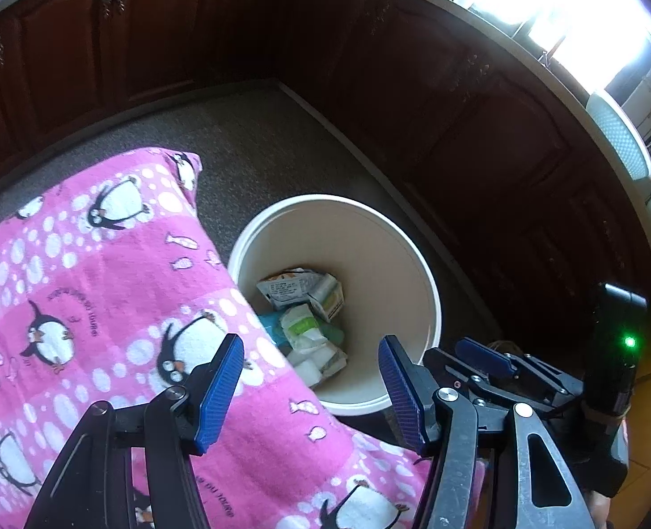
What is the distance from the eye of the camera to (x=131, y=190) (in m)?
0.176

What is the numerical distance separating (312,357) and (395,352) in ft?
1.158

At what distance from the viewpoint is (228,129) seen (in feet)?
3.239

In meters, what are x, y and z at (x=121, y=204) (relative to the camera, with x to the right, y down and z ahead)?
(-0.157, -0.049, 0.168)

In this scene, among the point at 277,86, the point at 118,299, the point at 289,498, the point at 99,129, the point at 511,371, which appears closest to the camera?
the point at 289,498

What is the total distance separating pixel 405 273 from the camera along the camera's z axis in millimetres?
385

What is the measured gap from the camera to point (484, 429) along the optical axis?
0.062 metres

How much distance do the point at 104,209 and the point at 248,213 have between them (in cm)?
69.7

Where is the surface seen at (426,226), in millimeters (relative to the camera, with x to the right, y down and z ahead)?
(396, -148, 1023)

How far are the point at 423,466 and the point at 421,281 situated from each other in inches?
9.51

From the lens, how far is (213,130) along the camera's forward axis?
958 mm

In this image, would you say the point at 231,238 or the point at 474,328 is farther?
the point at 474,328

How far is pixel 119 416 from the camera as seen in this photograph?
0.191 feet

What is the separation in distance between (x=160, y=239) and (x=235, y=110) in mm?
1151

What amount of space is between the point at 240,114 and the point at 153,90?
0.415m

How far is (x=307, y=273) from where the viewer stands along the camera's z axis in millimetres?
470

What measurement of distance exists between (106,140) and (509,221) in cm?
150.9

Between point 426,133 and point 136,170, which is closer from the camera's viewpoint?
point 136,170

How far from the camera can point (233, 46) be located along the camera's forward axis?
85.8 centimetres

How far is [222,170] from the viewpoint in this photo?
2.907ft

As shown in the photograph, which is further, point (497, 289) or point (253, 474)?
point (497, 289)

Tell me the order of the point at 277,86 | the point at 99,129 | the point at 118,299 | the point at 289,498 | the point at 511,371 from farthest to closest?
1. the point at 277,86
2. the point at 99,129
3. the point at 511,371
4. the point at 118,299
5. the point at 289,498

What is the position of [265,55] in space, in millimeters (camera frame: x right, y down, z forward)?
(-266, -991, 1006)
